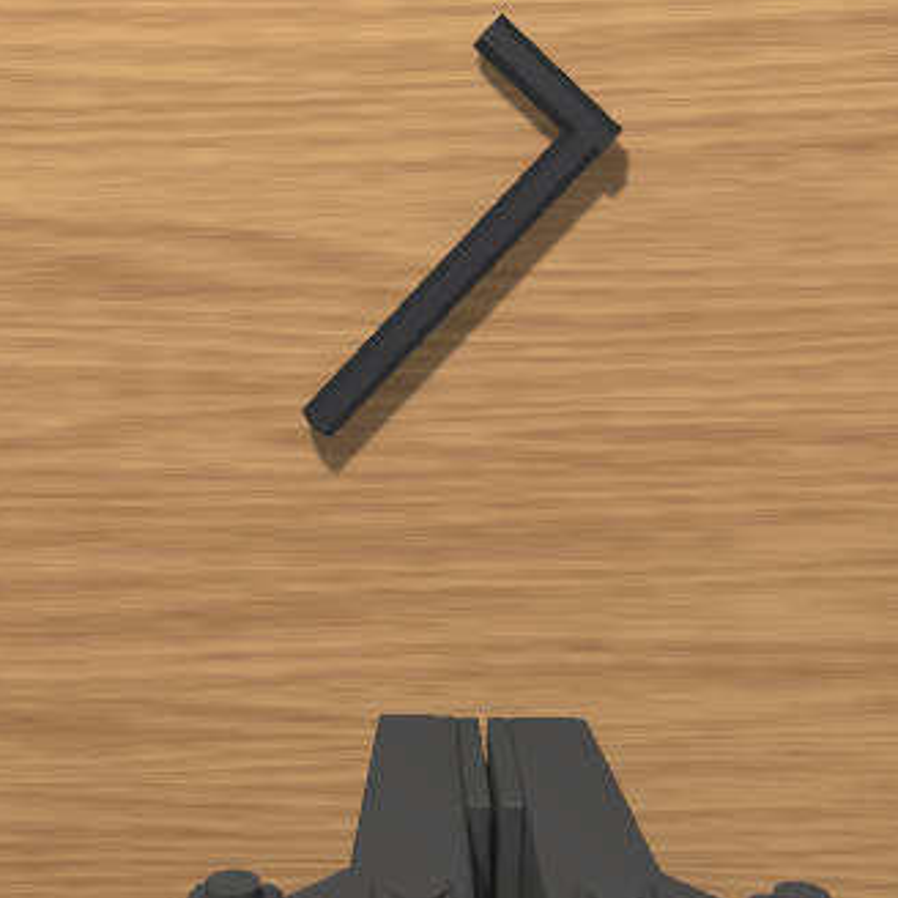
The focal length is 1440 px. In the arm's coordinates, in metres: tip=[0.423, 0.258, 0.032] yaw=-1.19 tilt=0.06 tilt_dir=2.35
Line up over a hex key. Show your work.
Hex key: pixel (488, 234)
Spot straight below the gripper: (483, 625)
Gap right in the picture ~ -0.001 m
Gap up in the picture ~ 0.063 m
Picture right, in the arm's axes = (cos(yaw), sin(yaw)) = (cos(-1.19), sin(-1.19)) = (0.372, -0.928)
Picture up, in the arm's axes = (-sin(yaw), cos(yaw)) = (0.928, 0.372)
Move = gap right * picture right + gap up * picture up = -0.001 * (0.372, -0.928) + 0.063 * (0.928, 0.372) = (0.058, 0.024) m
Goal = tip + move = (0.423, 0.258) + (0.058, 0.024) = (0.481, 0.282) m
Distance to move = sqrt(0.058**2 + 0.024**2) = 0.063 m
Lined up before moving (within 0.02 m)? 0.063 >= 0.02, so no
